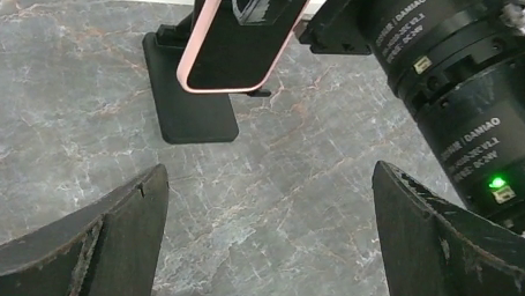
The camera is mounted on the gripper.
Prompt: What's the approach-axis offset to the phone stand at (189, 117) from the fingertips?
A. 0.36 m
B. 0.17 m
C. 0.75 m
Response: B

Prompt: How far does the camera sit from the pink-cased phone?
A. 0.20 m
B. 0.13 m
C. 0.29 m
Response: C

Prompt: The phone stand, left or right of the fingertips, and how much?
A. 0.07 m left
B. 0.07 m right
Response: A

